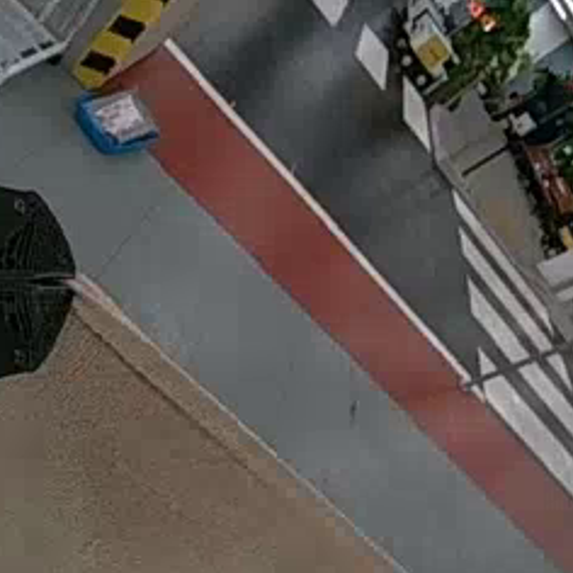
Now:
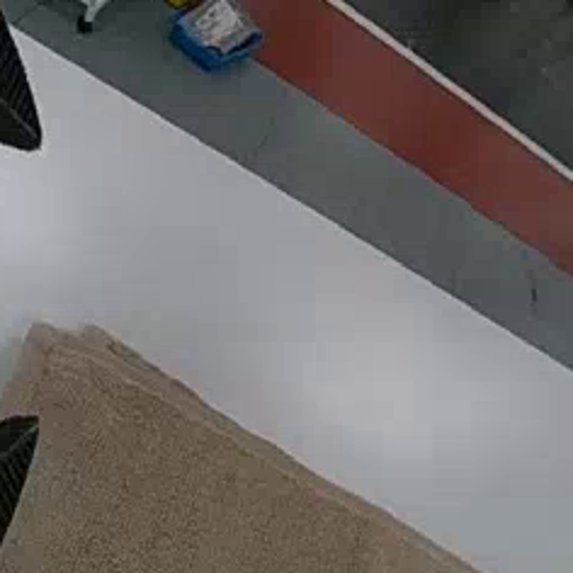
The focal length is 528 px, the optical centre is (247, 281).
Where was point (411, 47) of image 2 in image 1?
[294, 172]
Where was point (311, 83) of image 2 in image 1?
[196, 186]
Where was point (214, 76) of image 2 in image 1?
[107, 160]
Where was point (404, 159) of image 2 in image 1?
[264, 269]
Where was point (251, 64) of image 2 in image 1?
[145, 156]
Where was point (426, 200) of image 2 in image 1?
[276, 310]
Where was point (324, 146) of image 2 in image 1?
[194, 245]
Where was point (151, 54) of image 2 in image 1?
[50, 128]
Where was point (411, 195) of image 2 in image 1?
[264, 303]
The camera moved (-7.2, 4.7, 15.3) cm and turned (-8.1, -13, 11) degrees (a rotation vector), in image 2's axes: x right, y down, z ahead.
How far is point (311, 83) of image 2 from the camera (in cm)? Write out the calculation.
Same point in image 1: (196, 186)
Lens distortion: small
With the camera's turn undone = (196, 186) rotated by (8.1, 13, -11) degrees = (291, 107)
Disparity in y = 107 − 83 = 24 px
Pixels from centre = 107 − 281 = -174 px
Depth = (focal length × move down − pixels from centre × move ahead) / disparity = (528 × 4.7 − (-174) × 15.3) / 24 = (2481.6 − (-2662.2)) / 24 = 5143.8 / 24 = 214.3 cm
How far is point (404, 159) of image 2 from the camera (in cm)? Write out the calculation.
Same point in image 1: (264, 269)
Lens distortion: small
With the camera's turn undone = (264, 269) rotated by (8.1, 13, -11) degrees = (377, 177)
Disparity in x = 377 − 404 = -27 px
Pixels from centre = 377 − 247 = 130 px
Depth = (focal length × move right − pixels from centre × move ahead) / disparity = (528 × (-7.2) − 130 × 15.3) / (-27) = (-3801.6 − 1989) / (-27) = -5790.6 / (-27) = 214.5 cm
